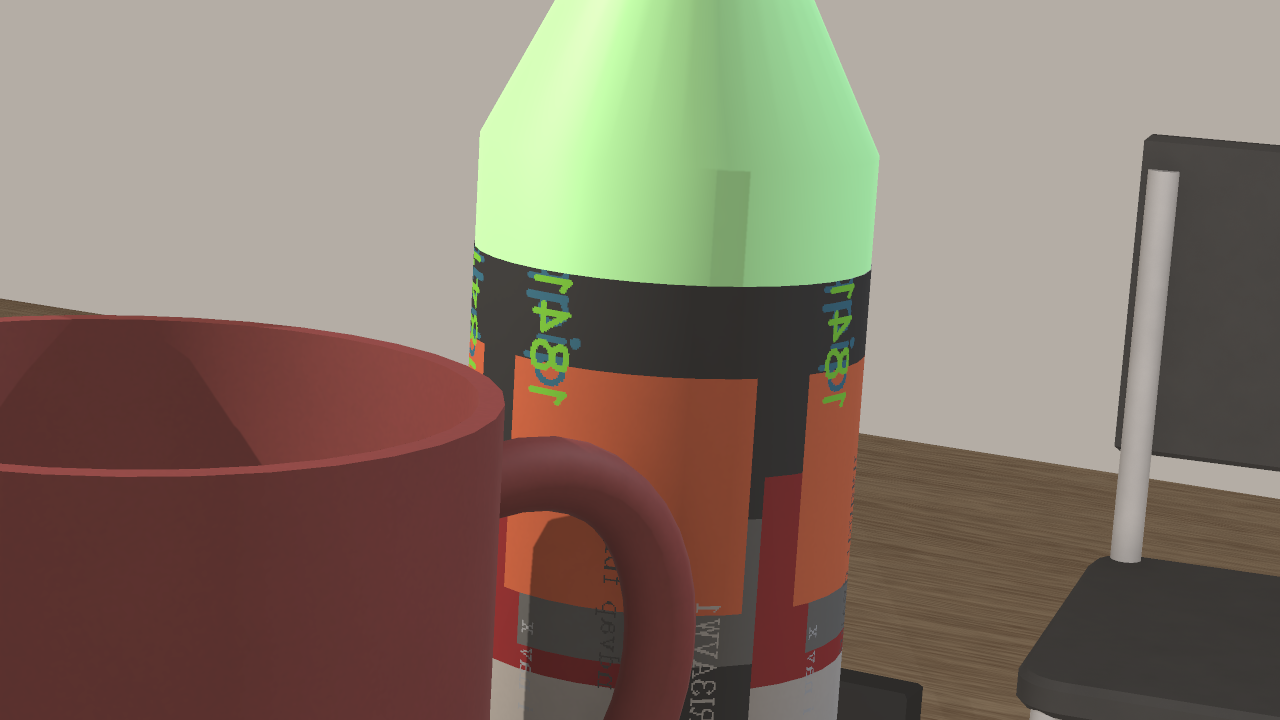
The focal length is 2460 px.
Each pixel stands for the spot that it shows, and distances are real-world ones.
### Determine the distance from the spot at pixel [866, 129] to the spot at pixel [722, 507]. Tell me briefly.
That's roughly 5.9cm.

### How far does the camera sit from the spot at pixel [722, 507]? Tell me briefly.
Estimated at 34.3cm.

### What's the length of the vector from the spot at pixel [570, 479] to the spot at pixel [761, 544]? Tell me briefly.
Best guess: 3.8cm.

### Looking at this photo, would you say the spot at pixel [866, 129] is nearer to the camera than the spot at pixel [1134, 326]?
Yep.

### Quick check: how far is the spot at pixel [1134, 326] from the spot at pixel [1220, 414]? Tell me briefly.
My estimate is 11.0cm.

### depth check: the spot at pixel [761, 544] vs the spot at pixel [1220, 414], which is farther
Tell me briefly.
The farther one is the spot at pixel [1220, 414].

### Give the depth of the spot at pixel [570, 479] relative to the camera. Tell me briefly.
It's about 32.2cm away.

